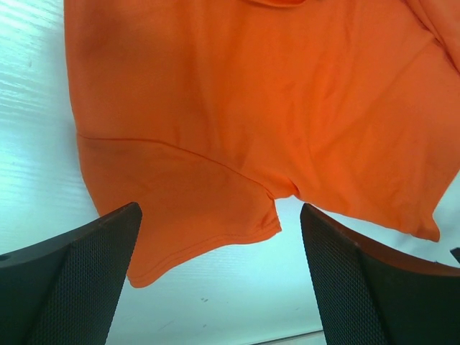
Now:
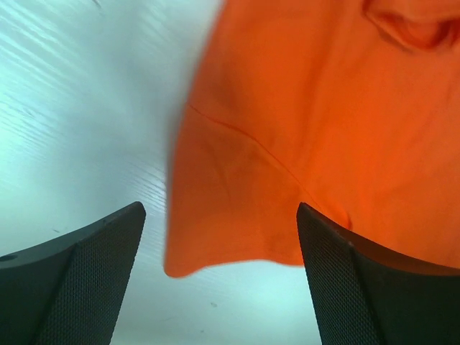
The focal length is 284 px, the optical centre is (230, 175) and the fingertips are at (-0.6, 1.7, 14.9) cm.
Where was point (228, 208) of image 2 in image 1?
[165, 211]
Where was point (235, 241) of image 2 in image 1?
[187, 238]
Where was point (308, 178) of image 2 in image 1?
[230, 158]
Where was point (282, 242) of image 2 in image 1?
[234, 224]
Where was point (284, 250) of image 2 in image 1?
[239, 231]
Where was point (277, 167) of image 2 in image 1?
[193, 158]
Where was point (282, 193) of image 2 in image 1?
[212, 180]
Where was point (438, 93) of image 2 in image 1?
[335, 36]
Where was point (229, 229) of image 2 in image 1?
[176, 229]
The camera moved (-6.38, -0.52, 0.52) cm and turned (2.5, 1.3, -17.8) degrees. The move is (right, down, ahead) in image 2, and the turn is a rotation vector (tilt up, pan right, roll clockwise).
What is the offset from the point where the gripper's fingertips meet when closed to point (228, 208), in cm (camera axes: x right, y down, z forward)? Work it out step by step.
Same point in image 1: (165, 211)
Lens distortion: small
With the camera's turn undone = (165, 211) rotated by (-2.5, -1.3, 17.8) degrees = (148, 201)
Disparity in x = 148 − 228 = -80 px
Pixels from centre = 148 − 230 = -82 px
Depth = (focal length × move right − pixels from centre × move ahead) / disparity = (284 × (-6.38) − (-82) × 0.52) / (-80) = (-1811.92 − (-42.64)) / (-80) = -1769.28 / (-80) = 22.1 cm
Right of the camera = (x − centre x) × depth / focal length = (228 − 230) × 22.1 / 284 = -0.2 cm
Down from the camera = (y − centre y) × depth / focal length = (208 − 175) × 22.1 / 284 = 2.6 cm
Offset = (right, down, depth) − fingertips = (-0.2, 2.6, 22.1) − (-0.6, 1.7, 14.9) = (0.4, 0.9, 7.2) cm
Would the fingertips close on that exact spot? no
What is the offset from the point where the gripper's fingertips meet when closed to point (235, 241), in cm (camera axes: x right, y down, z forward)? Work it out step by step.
Same point in image 1: (187, 238)
Lens distortion: small
With the camera's turn undone = (187, 238) rotated by (-2.5, -1.3, 17.8) degrees = (161, 234)
Disparity in x = 161 − 235 = -74 px
Pixels from centre = 161 − 230 = -69 px
Depth = (focal length × move right − pixels from centre × move ahead) / disparity = (284 × (-6.38) − (-69) × 0.52) / (-74) = (-1811.92 − (-35.88)) / (-74) = -1776.04 / (-74) = 24.0 cm
Right of the camera = (x − centre x) × depth / focal length = (235 − 230) × 24.0 / 284 = 0.4 cm
Down from the camera = (y − centre y) × depth / focal length = (241 − 175) × 24.0 / 284 = 5.6 cm
Offset = (right, down, depth) − fingertips = (0.4, 5.6, 24.0) − (-0.6, 1.7, 14.9) = (1.0, 3.9, 9.1) cm
Would the fingertips close on that exact spot? no
